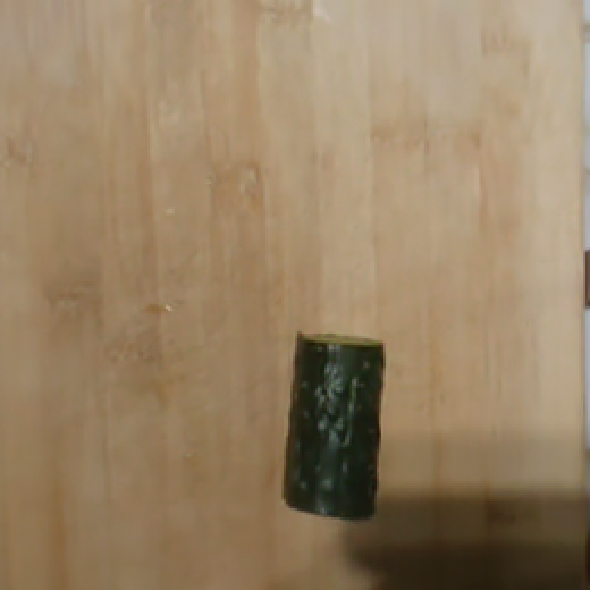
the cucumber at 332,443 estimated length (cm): 6
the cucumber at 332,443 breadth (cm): 3
